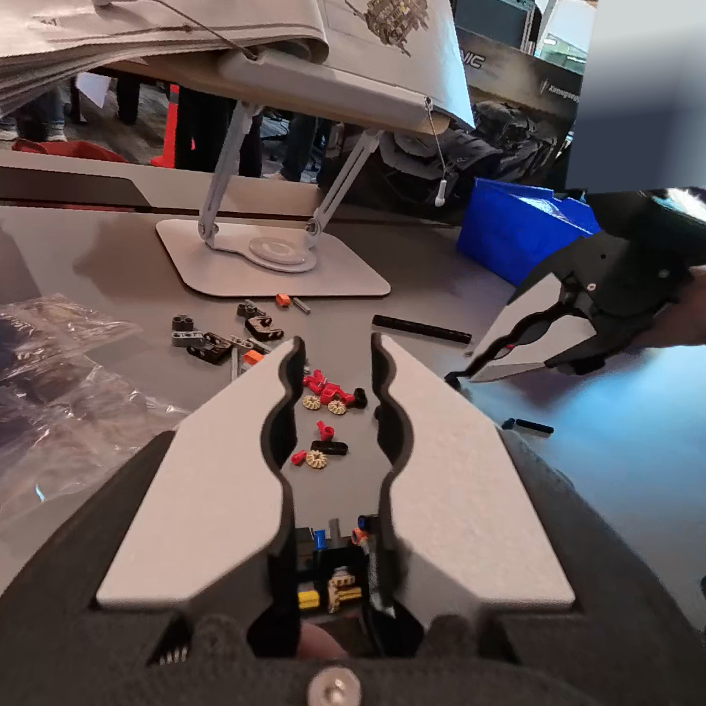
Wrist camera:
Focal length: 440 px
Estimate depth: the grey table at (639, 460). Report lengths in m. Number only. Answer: 0.364
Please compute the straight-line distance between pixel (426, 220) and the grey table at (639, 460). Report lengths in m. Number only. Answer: 0.561
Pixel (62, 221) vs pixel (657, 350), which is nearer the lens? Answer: pixel (62, 221)
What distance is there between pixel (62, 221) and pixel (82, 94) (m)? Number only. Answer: 4.344
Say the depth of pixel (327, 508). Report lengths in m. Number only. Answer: 0.237
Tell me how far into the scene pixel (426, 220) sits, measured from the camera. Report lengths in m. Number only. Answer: 0.814
